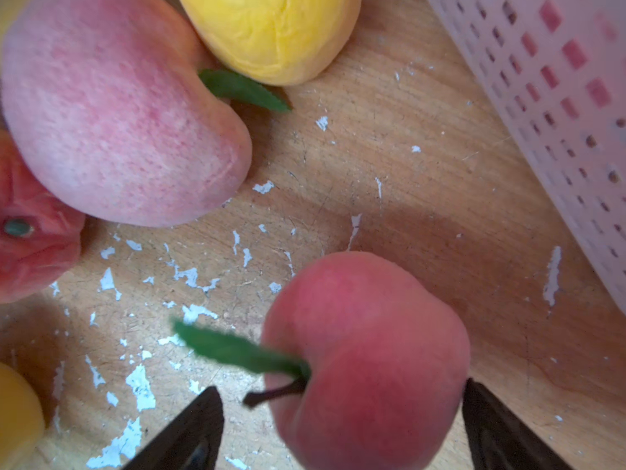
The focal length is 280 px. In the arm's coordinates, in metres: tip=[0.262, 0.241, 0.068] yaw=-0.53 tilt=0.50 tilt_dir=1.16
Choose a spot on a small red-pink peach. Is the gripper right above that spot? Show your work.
Small red-pink peach: pixel (366, 369)
Going straight down, the gripper lands at: (345, 400)
Gap right in the picture ≈ 0.007 m
Gap up in the picture ≈ 0.017 m
Picture right, in the arm's axes = (cos(yaw), sin(yaw)) = (cos(-0.53), sin(-0.53)) = (0.863, -0.506)
Picture up, in the arm's axes = (-sin(yaw), cos(yaw)) = (0.506, 0.863)
Move = gap right × picture right + gap up × picture up = 0.007 × (0.863, -0.506) + 0.017 × (0.506, 0.863) = (0.015, 0.011) m
New position = tip + move = (0.262, 0.241) + (0.015, 0.011) = (0.277, 0.252) m
Distance to move = √(0.015² + 0.011²) = 0.019 m
Lined up (within 0.02 m)? 0.019 < 0.02, so yes
